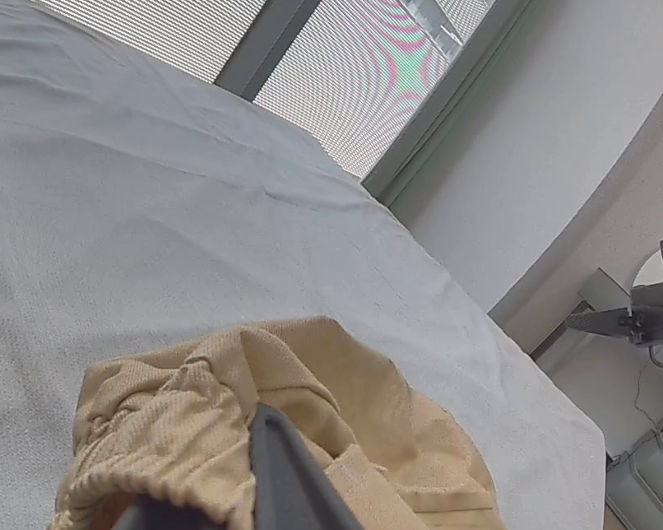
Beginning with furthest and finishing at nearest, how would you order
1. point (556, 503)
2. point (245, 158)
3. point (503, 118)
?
point (503, 118) > point (245, 158) > point (556, 503)

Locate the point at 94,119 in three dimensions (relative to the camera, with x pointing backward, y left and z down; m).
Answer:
(-0.491, 0.317, -0.192)

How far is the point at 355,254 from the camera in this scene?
809 mm

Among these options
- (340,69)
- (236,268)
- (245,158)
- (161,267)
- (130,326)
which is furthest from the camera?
(340,69)

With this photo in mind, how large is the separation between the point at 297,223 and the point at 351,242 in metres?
0.16

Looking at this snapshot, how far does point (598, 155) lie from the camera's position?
1.79 metres

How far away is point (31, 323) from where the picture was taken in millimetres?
230

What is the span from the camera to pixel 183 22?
1160mm

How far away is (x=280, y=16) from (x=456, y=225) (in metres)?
1.30

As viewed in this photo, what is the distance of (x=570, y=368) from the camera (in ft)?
7.92

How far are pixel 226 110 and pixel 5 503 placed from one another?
1.06 metres

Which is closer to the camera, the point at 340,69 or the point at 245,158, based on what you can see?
the point at 245,158

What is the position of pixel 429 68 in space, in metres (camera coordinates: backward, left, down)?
(-1.962, -0.513, -0.931)

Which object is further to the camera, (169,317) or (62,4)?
(62,4)

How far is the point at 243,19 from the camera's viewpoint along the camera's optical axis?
1300 millimetres

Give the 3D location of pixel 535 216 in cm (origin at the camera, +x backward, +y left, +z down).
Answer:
(-193.1, -94.7, -19.3)

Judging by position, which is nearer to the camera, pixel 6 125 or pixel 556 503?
pixel 6 125

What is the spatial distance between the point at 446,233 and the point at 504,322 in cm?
76.7

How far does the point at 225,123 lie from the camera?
0.93 m

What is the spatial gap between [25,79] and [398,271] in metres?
0.77

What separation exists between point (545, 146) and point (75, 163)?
2037 millimetres

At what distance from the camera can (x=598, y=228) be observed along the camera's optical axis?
93.46 inches

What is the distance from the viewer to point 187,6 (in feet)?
3.70
